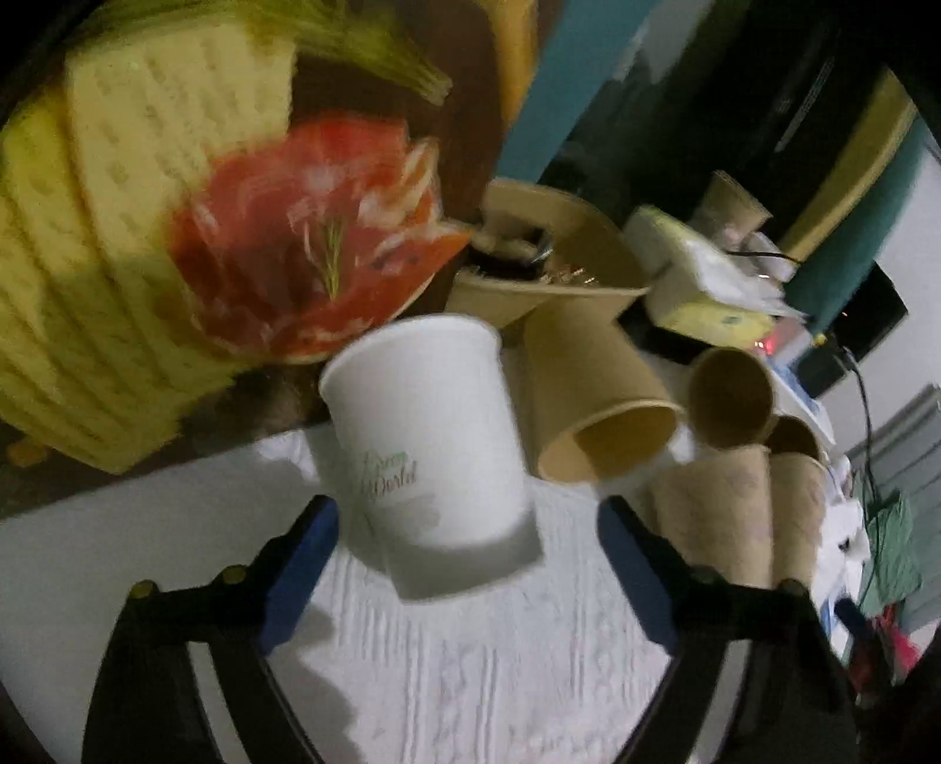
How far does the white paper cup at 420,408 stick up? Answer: 0.069 m
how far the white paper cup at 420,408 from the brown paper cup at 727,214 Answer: 0.385 m
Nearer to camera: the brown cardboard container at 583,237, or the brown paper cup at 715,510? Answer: the brown paper cup
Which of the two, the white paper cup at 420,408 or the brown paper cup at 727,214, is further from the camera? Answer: the brown paper cup
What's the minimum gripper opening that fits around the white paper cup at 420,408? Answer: 0.059 m
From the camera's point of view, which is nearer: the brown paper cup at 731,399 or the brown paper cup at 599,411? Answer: the brown paper cup at 599,411
